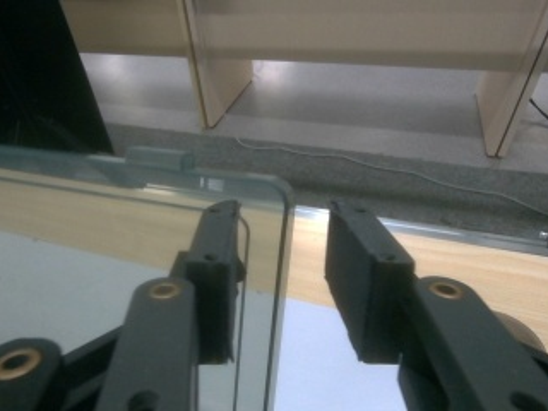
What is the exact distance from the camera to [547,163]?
1.39m

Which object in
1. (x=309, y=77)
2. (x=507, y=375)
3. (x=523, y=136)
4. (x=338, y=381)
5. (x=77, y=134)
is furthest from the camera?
(x=309, y=77)

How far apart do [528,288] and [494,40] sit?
121.6 centimetres

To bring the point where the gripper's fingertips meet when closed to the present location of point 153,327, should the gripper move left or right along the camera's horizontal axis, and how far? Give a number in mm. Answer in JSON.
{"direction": "left", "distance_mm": 21}

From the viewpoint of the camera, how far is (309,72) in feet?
7.00

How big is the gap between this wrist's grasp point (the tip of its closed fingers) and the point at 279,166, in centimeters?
136.4

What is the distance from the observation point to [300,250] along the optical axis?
0.30 meters

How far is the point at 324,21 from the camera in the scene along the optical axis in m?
1.30

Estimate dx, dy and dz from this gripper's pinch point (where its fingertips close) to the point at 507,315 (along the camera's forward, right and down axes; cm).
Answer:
(14.0, 15.2, 6.4)

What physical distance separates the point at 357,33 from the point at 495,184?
70.7 cm

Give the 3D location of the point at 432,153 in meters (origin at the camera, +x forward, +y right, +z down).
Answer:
(1.484, 0.610, -0.202)

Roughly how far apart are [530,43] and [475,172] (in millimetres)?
428

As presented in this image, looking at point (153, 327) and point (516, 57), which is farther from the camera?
point (516, 57)

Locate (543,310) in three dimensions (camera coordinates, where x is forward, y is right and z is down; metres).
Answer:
(0.256, 0.177, 0.070)

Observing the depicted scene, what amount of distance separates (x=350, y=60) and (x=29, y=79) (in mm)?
1098

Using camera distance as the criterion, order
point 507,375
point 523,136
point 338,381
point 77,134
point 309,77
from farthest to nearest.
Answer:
point 309,77
point 523,136
point 77,134
point 338,381
point 507,375

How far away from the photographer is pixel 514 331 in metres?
0.24

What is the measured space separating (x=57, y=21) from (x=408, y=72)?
1694 mm

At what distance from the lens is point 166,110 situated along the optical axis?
6.127ft

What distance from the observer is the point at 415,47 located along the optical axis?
128.7 cm

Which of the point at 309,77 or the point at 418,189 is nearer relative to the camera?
the point at 418,189

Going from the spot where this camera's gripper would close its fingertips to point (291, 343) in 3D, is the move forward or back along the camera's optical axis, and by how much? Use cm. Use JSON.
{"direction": "forward", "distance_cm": 11.1}

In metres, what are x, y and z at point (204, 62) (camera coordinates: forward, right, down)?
(1.519, -0.289, -0.591)

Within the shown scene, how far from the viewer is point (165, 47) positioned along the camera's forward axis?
1.50m

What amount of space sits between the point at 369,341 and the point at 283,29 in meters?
1.44

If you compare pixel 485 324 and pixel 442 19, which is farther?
pixel 442 19

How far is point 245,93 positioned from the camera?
1.97 metres
